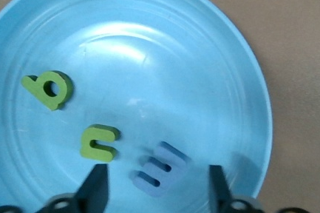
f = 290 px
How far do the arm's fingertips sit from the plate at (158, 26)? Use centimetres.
9.8 centimetres

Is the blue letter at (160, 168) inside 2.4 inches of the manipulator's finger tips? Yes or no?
yes

